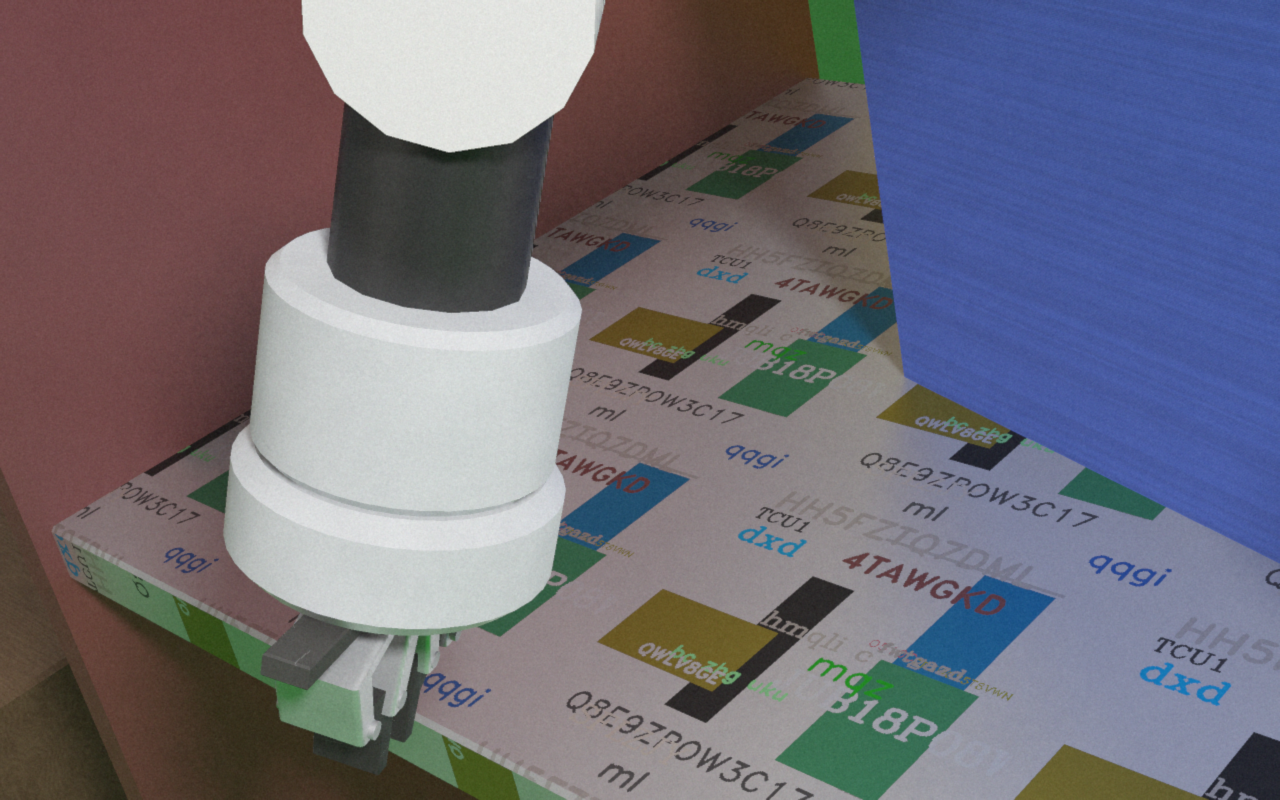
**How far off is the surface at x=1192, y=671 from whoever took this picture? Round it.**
59 cm

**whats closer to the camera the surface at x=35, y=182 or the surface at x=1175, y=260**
the surface at x=1175, y=260

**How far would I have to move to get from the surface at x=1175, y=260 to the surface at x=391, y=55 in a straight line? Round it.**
35 cm

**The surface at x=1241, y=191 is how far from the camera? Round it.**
58 cm

